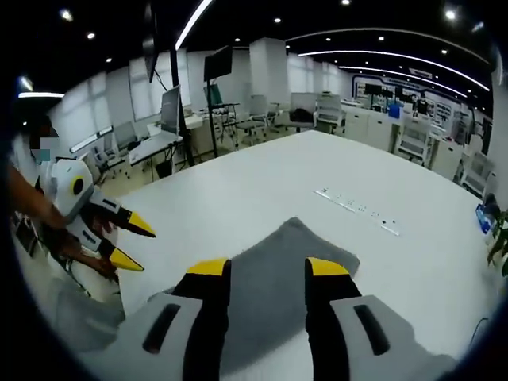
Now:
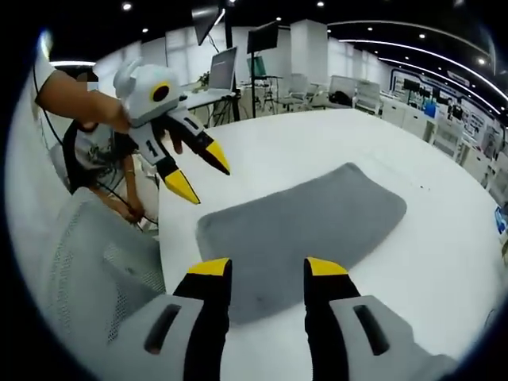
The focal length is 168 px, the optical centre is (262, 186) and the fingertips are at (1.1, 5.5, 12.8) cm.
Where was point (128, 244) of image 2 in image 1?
[99, 316]
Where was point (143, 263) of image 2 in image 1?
[112, 327]
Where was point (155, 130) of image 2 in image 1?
[85, 219]
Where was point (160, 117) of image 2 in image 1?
[84, 206]
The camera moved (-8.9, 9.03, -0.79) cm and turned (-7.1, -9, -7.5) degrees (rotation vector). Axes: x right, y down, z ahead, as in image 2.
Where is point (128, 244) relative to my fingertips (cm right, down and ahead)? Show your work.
Same point in image 1: (99, 316)
Lens distortion: too large to triangulate
Depth ≈ 18.0 cm
Right of the camera ≈ -19.9 cm
Down from the camera ≈ 8.7 cm
Offset = (right, down, depth) − fingertips = (-19.9, 8.7, 18.0) − (1.1, 5.5, 12.8) = (-21.0, 3.2, 5.2) cm
Between the fingers? no
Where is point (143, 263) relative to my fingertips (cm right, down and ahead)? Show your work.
Same point in image 1: (112, 327)
Lens distortion: too large to triangulate
Depth ≈ 18.2 cm
Right of the camera ≈ -17.7 cm
Down from the camera ≈ 11.6 cm
Offset = (right, down, depth) − fingertips = (-17.7, 11.6, 18.2) − (1.1, 5.5, 12.8) = (-18.8, 6.1, 5.4) cm
Between the fingers? no
